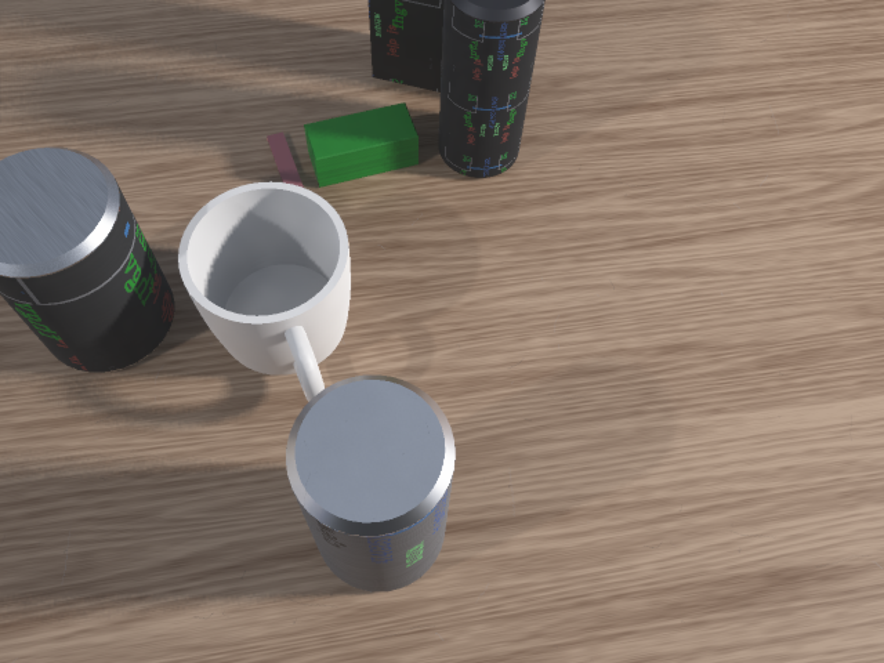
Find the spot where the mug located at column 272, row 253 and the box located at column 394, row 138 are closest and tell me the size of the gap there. 55 millimeters
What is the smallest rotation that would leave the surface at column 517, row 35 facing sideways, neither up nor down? 0 degrees
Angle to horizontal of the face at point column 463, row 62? 90 degrees
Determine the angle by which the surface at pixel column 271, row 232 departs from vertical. 5 degrees
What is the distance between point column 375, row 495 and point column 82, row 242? 181 millimeters
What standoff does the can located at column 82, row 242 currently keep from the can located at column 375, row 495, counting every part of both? 130 millimeters
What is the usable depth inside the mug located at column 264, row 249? 67 millimeters
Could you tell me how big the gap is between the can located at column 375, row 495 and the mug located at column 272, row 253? 29 millimeters
